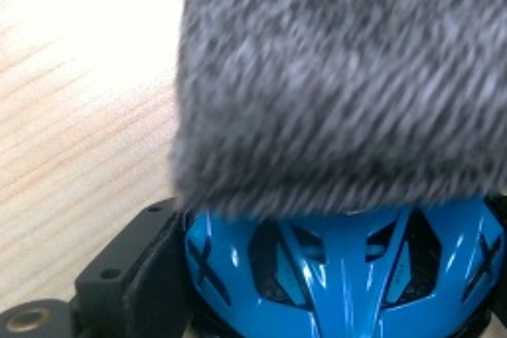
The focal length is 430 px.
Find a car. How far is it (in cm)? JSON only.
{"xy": [340, 297], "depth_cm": 7.4}
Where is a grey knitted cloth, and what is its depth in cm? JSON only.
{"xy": [395, 82], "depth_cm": 6.4}
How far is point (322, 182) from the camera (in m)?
0.070
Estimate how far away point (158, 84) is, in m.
0.138
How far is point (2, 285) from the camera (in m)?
0.104
